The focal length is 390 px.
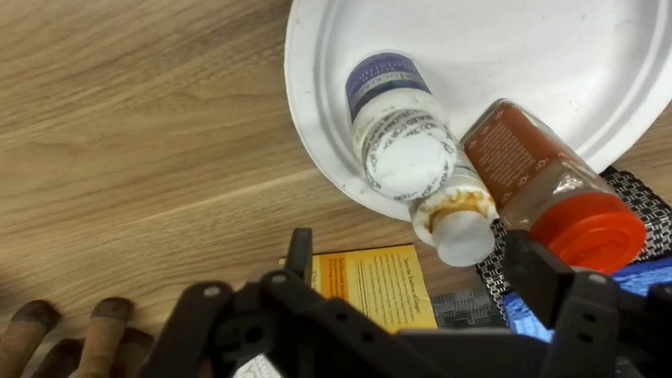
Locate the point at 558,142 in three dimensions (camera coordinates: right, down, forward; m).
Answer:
(0.111, -0.025, 0.194)

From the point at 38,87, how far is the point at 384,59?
0.656 feet

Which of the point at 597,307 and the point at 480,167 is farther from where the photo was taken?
the point at 480,167

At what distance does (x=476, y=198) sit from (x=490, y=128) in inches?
2.45

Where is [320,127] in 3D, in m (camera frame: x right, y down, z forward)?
(-0.010, -0.037, 0.226)

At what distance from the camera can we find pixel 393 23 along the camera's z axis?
0.678 ft

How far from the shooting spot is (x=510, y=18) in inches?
8.19

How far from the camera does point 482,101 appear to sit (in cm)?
23.7

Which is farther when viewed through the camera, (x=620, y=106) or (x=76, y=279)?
(x=76, y=279)

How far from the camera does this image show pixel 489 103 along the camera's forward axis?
238 mm

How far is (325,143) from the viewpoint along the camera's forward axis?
0.234m

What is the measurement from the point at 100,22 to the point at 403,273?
246 mm

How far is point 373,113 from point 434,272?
8.14 inches

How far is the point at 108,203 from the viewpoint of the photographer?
0.908ft

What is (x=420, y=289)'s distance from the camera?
0.900 feet

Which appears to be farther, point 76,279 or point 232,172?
point 76,279

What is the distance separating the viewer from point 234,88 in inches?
9.01

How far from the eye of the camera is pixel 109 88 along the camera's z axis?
0.226m

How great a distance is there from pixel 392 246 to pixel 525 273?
169 millimetres

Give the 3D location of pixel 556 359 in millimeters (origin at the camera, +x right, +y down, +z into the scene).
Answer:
(43, 33, 76)

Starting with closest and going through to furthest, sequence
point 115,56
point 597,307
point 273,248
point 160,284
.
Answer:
point 597,307
point 115,56
point 273,248
point 160,284

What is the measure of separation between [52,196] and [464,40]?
290 mm

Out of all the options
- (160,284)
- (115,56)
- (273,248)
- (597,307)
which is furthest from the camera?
(160,284)
